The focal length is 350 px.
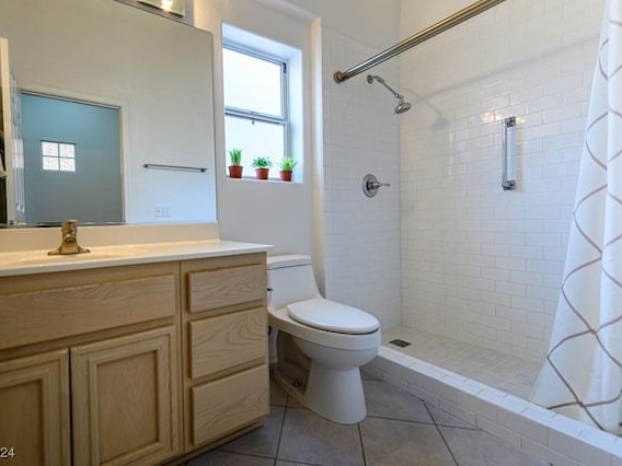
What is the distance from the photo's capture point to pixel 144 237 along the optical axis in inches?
63.9

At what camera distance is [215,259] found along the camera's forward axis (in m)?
1.31

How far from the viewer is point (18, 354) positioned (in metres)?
0.92

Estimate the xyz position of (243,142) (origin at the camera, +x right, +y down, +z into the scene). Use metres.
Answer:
(-0.43, -0.58, 2.20)

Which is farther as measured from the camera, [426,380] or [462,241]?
[462,241]

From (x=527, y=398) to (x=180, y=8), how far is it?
2632 millimetres

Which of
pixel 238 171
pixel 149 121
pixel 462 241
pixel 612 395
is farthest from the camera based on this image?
pixel 462 241

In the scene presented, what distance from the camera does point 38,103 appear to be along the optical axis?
142cm

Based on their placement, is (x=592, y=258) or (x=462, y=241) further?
(x=462, y=241)

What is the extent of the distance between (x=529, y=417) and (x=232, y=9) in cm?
244

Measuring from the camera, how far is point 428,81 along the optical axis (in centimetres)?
259

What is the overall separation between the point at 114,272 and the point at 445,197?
2.20 meters

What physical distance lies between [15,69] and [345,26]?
1.91 meters

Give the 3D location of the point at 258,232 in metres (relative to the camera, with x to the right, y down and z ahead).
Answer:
(-0.32, 0.00, 2.10)

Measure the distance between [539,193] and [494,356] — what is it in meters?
1.05

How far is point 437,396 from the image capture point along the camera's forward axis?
5.53ft

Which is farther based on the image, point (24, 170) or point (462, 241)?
point (462, 241)

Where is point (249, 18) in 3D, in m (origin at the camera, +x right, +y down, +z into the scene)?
(-0.36, -1.25, 2.01)

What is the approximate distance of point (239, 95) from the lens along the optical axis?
2.19m

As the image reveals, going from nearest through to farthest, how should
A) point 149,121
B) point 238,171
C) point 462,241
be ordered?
1. point 149,121
2. point 238,171
3. point 462,241

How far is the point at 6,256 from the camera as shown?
1.26m

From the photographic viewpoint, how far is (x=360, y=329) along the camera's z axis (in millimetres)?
1513

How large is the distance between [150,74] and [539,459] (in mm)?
2367
